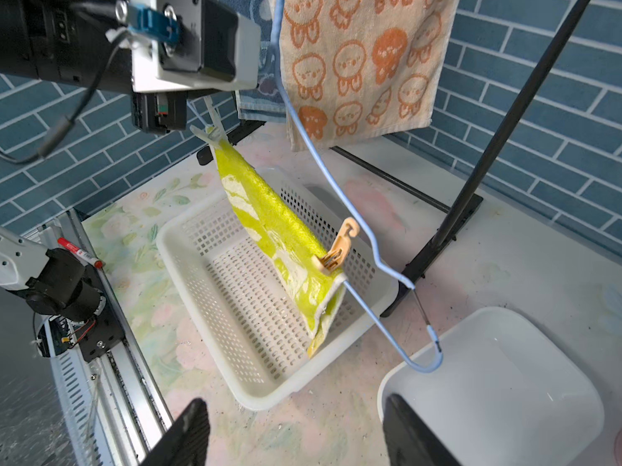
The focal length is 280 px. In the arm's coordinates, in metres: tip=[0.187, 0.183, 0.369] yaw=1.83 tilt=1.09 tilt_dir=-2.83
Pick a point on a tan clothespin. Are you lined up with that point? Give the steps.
Tan clothespin: at (337, 247)
Going straight down, the gripper lands at: (315, 450)
Offset right in the picture ≈ 0.033 m
Offset up in the picture ≈ 0.140 m
Picture right, in the arm's axes = (cos(yaw), sin(yaw)) = (cos(1.83), sin(1.83)) = (-0.256, 0.967)
Picture up, in the arm's axes = (-sin(yaw), cos(yaw)) = (-0.967, -0.256)
Move = offset right · picture right + offset up · picture up = 0.033 · (-0.256, 0.967) + 0.140 · (-0.967, -0.256) = (-0.144, -0.004) m
New position = tip + move = (0.187, 0.183) + (-0.144, -0.004) = (0.043, 0.179) m
Length of the move = √((-0.144)² + (-0.004)²) = 0.144 m
Lined up (within 0.02 m)? 0.144 ≥ 0.02, so no
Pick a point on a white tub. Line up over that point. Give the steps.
White tub: at (499, 390)
Going straight down, the gripper lands at: (315, 450)
Offset right in the picture ≈ 0.263 m
Offset up in the picture ≈ 0.067 m
Picture right, in the arm's axes = (cos(yaw), sin(yaw)) = (cos(1.83), sin(1.83)) = (-0.256, 0.967)
Picture up, in the arm's axes = (-sin(yaw), cos(yaw)) = (-0.967, -0.256)
Move = offset right · picture right + offset up · picture up = 0.263 · (-0.256, 0.967) + 0.067 · (-0.967, -0.256) = (-0.132, 0.237) m
New position = tip + move = (0.187, 0.183) + (-0.132, 0.237) = (0.055, 0.420) m
Length of the move = √((-0.132)² + 0.237²) = 0.271 m
Lined up already (within 0.02 m)? 0.271 ≥ 0.02, so no
